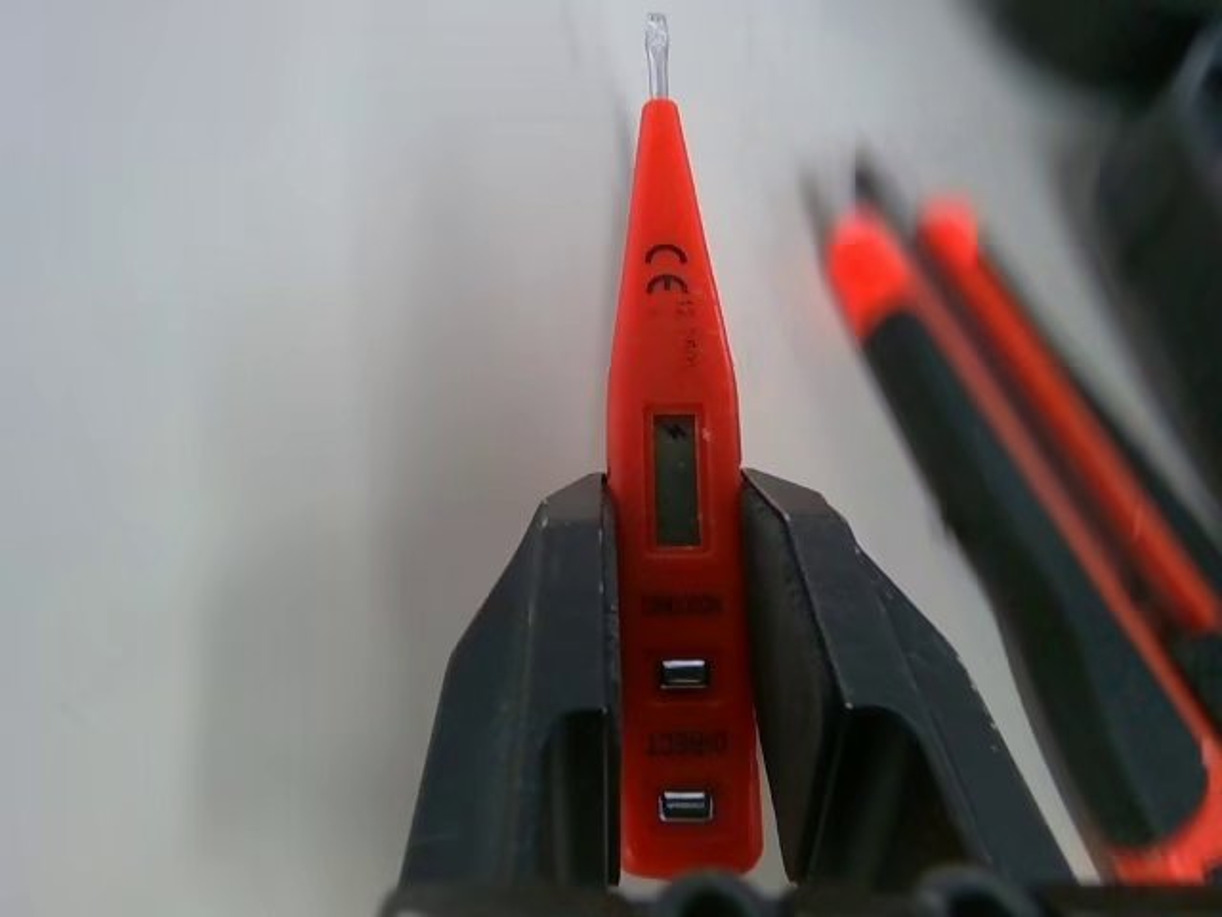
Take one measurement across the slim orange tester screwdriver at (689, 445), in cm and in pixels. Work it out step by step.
Physical size ≈ 1.6 cm
Endpoints: (606, 448), (740, 444)
Apparent size = sqrt((740 - 606)^2 + (448 - 444)^2) = 134 px
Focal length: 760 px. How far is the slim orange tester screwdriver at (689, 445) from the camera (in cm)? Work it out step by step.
Distance from the camera = focal length * physical size / apparent size = 760 * 1.6 / 134 = 9.1 cm
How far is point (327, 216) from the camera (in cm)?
13.6
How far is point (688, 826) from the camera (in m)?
0.083
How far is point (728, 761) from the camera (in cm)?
8.2
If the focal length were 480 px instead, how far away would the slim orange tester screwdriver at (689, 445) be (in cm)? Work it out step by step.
Distance from the camera = focal length * physical size / apparent size = 480 * 1.6 / 134 = 5.7 cm
